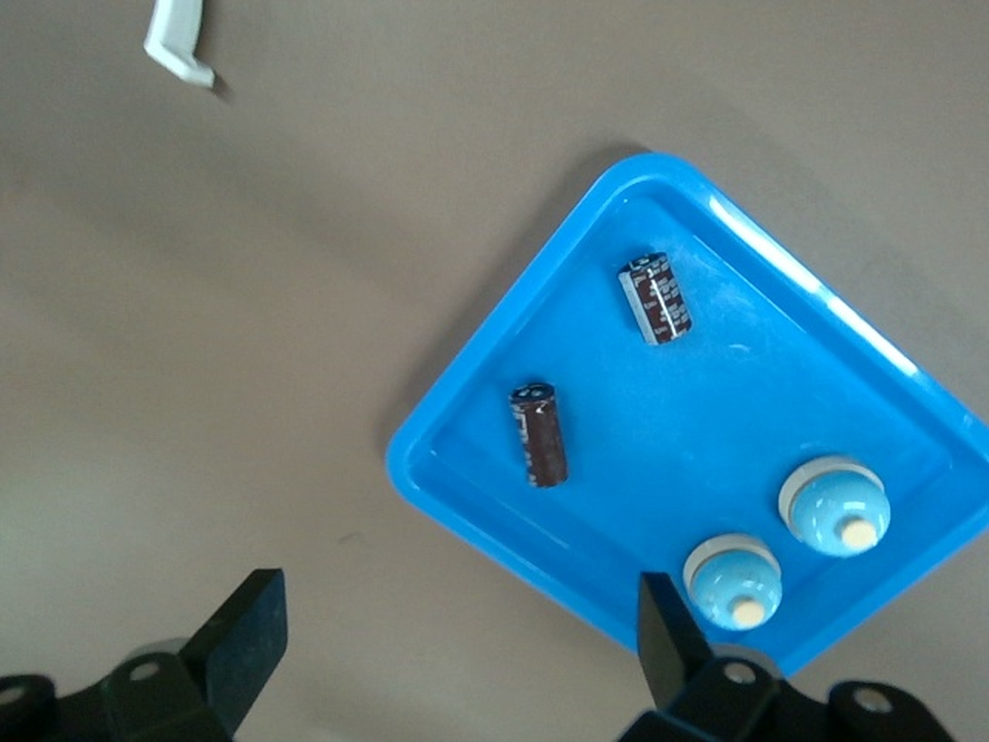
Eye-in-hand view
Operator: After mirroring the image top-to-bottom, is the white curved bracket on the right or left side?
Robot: Left
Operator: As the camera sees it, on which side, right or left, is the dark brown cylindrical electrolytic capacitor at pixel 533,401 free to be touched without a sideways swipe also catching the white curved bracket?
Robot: Right
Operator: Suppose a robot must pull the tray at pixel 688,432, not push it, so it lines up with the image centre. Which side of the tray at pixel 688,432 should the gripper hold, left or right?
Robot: Left
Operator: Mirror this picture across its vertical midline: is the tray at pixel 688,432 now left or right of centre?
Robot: Left
